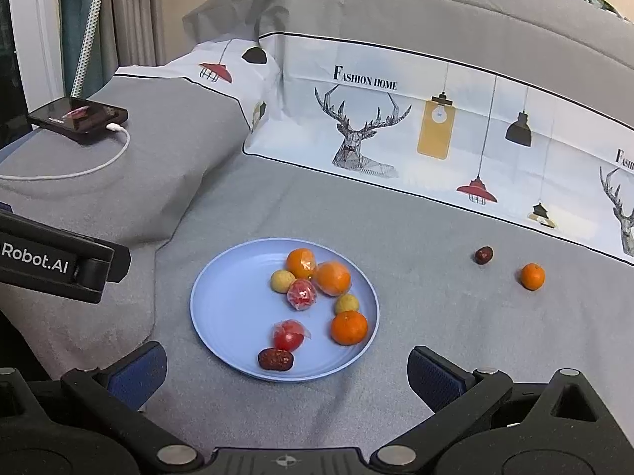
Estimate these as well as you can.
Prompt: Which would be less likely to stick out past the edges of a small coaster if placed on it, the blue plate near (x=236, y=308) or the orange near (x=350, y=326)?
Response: The orange

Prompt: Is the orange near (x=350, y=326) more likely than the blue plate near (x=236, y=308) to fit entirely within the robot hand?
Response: Yes

